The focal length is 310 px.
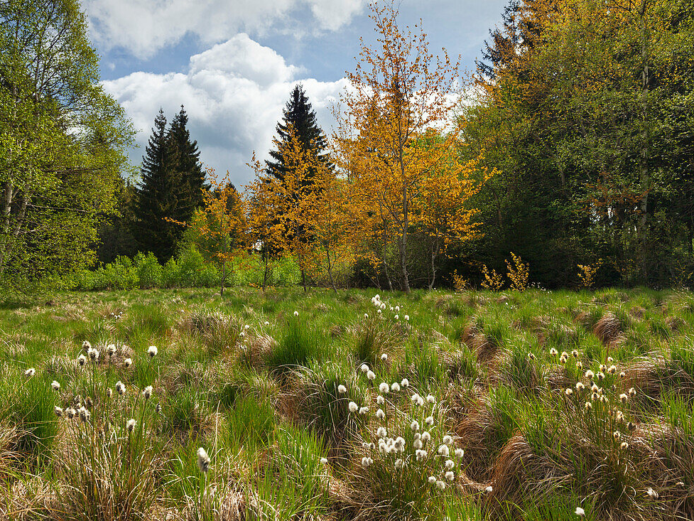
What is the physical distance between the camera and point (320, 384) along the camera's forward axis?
251 cm

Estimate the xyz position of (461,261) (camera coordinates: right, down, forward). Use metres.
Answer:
(5.90, 0.04, 16.61)

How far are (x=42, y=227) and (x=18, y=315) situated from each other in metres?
6.14

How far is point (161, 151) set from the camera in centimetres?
3398

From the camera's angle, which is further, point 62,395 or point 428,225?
point 428,225

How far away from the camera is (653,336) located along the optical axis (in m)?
3.78

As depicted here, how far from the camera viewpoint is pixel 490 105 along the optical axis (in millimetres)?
16164

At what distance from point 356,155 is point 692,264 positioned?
1236cm

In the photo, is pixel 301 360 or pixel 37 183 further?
pixel 37 183

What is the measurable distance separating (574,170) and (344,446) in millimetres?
17954

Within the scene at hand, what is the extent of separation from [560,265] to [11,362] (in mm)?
17453

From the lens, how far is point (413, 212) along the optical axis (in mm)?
12928

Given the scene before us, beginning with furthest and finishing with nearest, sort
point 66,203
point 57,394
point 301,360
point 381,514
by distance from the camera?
point 66,203, point 301,360, point 57,394, point 381,514

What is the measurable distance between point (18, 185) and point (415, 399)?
14728mm

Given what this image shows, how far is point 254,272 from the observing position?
77.4ft

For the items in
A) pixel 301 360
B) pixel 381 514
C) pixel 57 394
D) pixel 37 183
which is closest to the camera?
pixel 381 514

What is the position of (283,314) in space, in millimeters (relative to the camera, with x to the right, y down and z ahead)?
(-1260, 1061, 6097)

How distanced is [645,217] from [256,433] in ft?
50.7

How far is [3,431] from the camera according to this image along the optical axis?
1.68m

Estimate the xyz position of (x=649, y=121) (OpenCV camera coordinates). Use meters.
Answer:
(10.28, -4.75, 11.20)

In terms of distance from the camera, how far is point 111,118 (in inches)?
580

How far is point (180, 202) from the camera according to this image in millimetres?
34052

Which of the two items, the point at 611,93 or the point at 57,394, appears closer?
the point at 57,394
